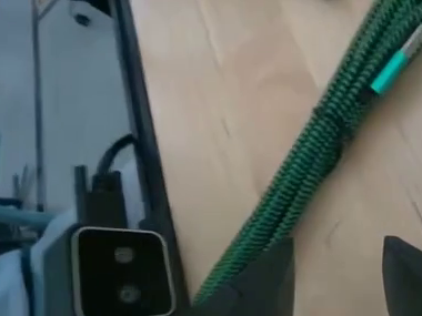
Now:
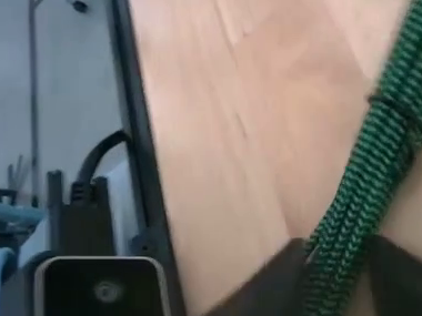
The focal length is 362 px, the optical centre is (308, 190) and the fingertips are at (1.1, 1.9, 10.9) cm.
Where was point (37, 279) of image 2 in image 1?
[73, 243]
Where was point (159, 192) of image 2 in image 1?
[162, 184]
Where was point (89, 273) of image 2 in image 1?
[110, 241]
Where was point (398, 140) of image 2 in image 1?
[331, 141]
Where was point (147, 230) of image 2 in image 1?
[154, 213]
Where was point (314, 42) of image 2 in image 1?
[281, 62]
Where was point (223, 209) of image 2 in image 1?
[213, 193]
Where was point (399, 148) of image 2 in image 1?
[331, 147]
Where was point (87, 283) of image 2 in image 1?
[109, 248]
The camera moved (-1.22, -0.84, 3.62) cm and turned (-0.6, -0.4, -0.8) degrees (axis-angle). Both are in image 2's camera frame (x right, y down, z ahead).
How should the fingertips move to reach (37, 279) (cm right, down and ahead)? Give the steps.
In image 1: (73, 243)
Lens distortion: small
Without the rotation = (73, 243) rotated by (0.6, 0.4, 0.8) degrees = (76, 236)
Shift in y = 236 - 279 = -43 px
Pixels from centre = 236 - 190 = 46 px
Depth = (focal length * move down - pixels from centre * move ahead) / shift = (362 * (-0.84) - 46 * 3.62) / (-43) = (-304.08 - 166.52) / (-43) = -470.6 / (-43) = 10.9 cm
Right of the camera = (x - centre x) * depth / focal length = (37 - 308) * 10.9 / 362 = -8.2 cm
Down from the camera = (y - centre y) * depth / focal length = (279 - 190) * 10.9 / 362 = 2.7 cm
From the fingertips = (right, down, depth) - fingertips = (-8.2, 2.7, 10.9) - (1.1, 1.9, 10.9) = (-9.3, 0.8, 0.0) cm
Is that point where the fingertips would close? no
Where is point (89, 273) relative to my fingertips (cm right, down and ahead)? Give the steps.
In image 1: (110, 241)
Lens distortion: small
Without the rotation = (110, 241) rotated by (0.6, 0.4, 0.8) degrees = (113, 234)
Shift in y = 234 - 273 = -39 px
Pixels from centre = 234 - 190 = 44 px
Depth = (focal length * move down - pixels from centre * move ahead) / shift = (362 * (-0.84) - 44 * 3.62) / (-39) = (-304.08 - 159.28) / (-39) = -463.36 / (-39) = 11.9 cm
Right of the camera = (x - centre x) * depth / focal length = (89 - 308) * 11.9 / 362 = -7.2 cm
Down from the camera = (y - centre y) * depth / focal length = (273 - 190) * 11.9 / 362 = 2.7 cm
From the fingertips = (right, down, depth) - fingertips = (-7.2, 2.7, 11.9) - (1.1, 1.9, 10.9) = (-8.3, 0.8, 1.0) cm
Is that point where the fingertips would close? no
